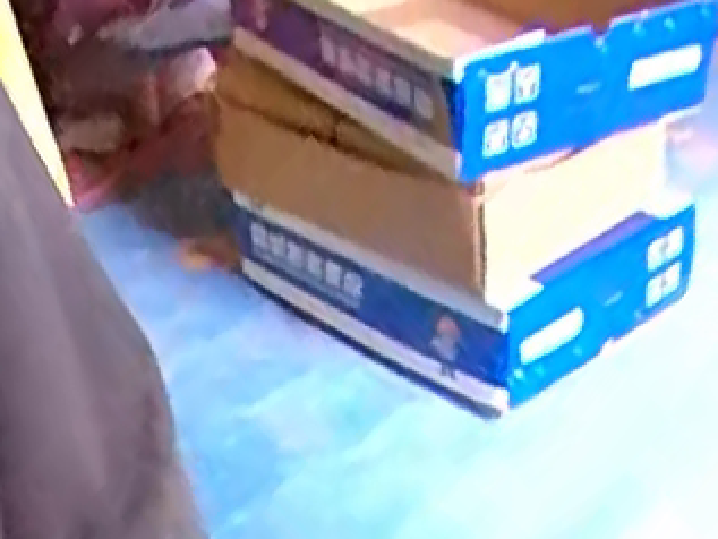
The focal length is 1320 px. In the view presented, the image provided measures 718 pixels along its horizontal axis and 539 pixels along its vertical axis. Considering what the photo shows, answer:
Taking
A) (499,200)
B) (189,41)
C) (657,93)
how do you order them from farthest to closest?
(189,41) → (657,93) → (499,200)

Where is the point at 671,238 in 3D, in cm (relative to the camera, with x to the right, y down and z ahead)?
(31.6, -3.1, 132.6)

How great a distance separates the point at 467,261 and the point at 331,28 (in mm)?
251

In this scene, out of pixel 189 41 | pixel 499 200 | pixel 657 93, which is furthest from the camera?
pixel 189 41

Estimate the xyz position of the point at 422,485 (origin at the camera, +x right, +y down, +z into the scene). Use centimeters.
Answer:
(6.1, 20.7, 125.5)

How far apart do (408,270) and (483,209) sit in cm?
14.4

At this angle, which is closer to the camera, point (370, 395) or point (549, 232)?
point (549, 232)

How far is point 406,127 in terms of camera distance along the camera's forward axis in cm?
116.0

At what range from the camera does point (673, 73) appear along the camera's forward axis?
1.217 metres

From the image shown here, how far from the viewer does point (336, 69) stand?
1.221 m

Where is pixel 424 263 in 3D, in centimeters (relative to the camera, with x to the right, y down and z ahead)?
(6.1, -0.5, 121.9)

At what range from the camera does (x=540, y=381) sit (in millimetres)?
1236

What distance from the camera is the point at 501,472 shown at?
125.3 centimetres

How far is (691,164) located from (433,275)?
475 millimetres

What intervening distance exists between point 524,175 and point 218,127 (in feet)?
1.286

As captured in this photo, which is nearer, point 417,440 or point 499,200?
point 499,200

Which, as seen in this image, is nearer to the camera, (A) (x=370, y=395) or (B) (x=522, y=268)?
(B) (x=522, y=268)

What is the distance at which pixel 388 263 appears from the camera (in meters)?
1.263

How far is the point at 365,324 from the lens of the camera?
4.316 ft

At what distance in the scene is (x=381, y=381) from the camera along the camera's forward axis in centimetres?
133.0

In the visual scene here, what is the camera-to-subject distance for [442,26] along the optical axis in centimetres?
146.2

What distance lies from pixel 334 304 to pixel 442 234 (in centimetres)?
20.5

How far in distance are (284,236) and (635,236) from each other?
1.178 ft
